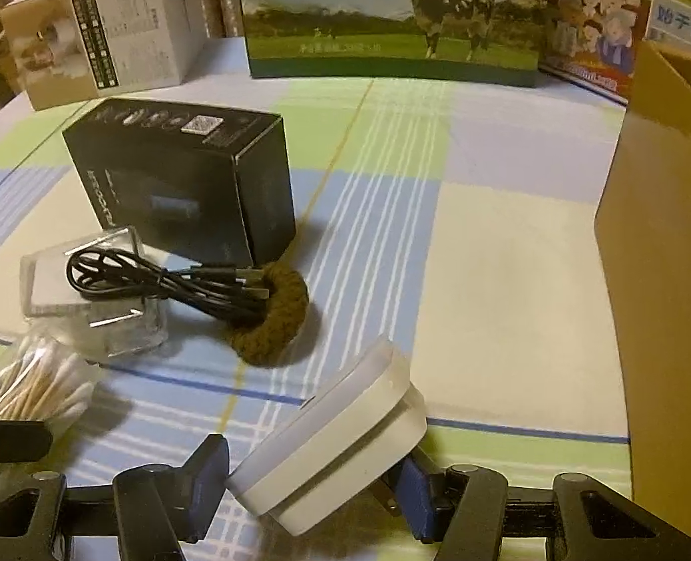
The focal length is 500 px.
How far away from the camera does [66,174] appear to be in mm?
360

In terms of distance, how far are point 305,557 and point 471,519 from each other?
0.386 feet

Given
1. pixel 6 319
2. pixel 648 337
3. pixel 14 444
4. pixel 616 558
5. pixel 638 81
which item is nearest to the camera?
pixel 616 558

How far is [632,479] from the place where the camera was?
0.595ft

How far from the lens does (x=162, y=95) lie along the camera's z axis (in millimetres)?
447

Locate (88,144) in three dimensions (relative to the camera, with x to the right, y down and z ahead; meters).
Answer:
(-0.142, -0.080, 0.247)

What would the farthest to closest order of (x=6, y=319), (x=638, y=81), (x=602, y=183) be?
(x=602, y=183)
(x=6, y=319)
(x=638, y=81)

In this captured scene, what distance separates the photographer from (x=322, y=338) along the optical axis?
24.0 cm

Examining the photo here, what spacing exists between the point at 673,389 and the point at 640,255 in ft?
0.25

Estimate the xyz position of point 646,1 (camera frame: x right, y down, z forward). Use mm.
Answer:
(279, -262, 344)

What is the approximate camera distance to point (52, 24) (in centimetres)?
39.0

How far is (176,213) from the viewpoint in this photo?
0.25 metres

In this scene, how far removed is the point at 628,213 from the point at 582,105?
24.6cm

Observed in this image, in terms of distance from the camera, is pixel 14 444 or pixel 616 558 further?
pixel 14 444

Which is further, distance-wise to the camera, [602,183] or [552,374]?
[602,183]

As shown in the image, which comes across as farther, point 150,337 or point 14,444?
point 150,337

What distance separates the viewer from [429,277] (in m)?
0.27

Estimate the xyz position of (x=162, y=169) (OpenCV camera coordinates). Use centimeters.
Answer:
(-9.1, -5.8, 23.6)

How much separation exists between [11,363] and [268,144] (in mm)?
157

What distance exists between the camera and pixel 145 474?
0.09 meters

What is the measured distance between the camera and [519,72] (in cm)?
42.8

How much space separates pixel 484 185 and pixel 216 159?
18.7 centimetres

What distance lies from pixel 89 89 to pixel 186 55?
0.357 ft
